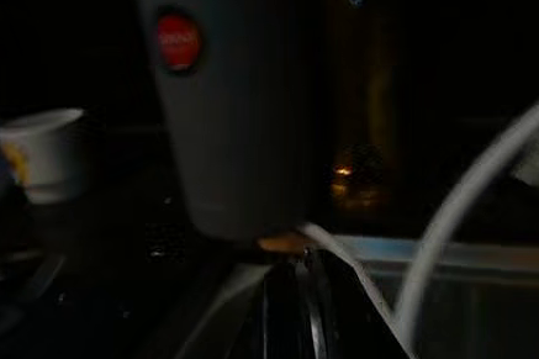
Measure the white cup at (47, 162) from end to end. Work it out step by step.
Physical size ≈ 9.9 cm
Edges: (38, 114), (55, 201)
Size in the image = sqrt((55 - 38)^2 + (201 - 114)^2) = 89 px
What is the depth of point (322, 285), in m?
0.086
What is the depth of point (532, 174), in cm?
36.8
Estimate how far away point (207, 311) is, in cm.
37.7
